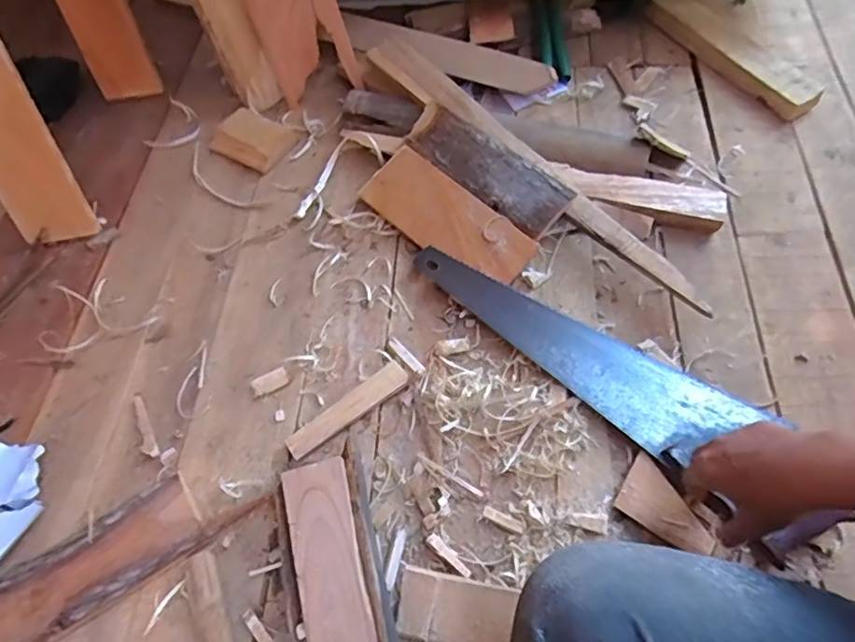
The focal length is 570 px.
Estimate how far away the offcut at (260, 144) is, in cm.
85.0
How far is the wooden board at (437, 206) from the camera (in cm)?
73.6
